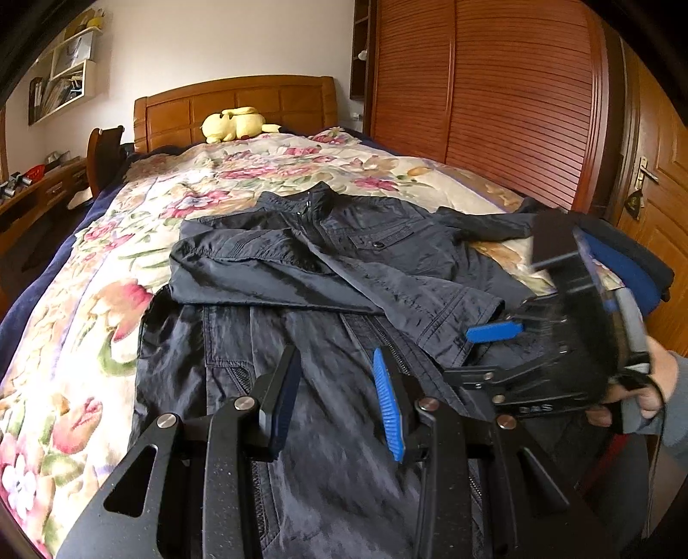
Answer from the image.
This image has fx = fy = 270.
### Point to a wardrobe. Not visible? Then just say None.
(494, 94)

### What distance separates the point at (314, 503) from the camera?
12.7 cm

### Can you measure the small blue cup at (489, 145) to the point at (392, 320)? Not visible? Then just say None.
None

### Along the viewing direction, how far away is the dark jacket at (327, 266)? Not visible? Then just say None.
36.3 cm

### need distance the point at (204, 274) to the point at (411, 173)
71.5 cm

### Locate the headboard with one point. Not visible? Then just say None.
(236, 102)

